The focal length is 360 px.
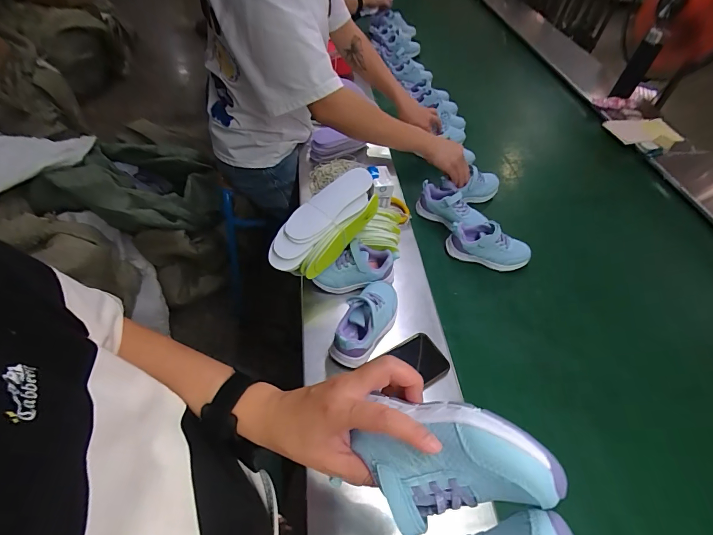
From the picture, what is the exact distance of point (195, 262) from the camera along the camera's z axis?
4.392 ft

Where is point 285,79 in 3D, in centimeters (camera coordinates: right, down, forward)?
(-12.8, -33.9, 65.2)

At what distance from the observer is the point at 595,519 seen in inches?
19.36

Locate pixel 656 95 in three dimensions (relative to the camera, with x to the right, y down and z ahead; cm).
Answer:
(133.1, -76.1, 160.3)

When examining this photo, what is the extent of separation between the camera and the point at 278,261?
0.560 meters

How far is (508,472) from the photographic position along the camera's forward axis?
0.230m

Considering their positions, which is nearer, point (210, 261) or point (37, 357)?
point (37, 357)

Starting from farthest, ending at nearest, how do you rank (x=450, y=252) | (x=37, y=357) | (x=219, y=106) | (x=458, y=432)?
(x=219, y=106) > (x=450, y=252) > (x=458, y=432) > (x=37, y=357)

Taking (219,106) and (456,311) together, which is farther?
(219,106)

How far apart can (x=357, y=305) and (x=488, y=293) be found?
12.01 inches

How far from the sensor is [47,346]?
215 millimetres

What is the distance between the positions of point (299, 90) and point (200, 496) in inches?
24.81

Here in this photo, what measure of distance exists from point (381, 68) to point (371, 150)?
0.202 metres

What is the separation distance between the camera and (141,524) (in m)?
0.234

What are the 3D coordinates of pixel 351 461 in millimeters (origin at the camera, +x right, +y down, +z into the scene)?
(-4, 153, 287)

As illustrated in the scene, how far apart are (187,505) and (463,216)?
2.321ft

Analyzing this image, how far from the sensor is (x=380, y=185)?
70.2 cm

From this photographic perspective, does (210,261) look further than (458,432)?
Yes

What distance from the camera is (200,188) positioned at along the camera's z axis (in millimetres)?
1444

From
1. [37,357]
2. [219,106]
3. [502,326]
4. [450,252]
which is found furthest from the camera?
[219,106]

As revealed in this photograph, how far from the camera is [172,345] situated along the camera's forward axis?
1.163 ft

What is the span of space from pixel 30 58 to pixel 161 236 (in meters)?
1.292

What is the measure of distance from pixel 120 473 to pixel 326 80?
2.022ft
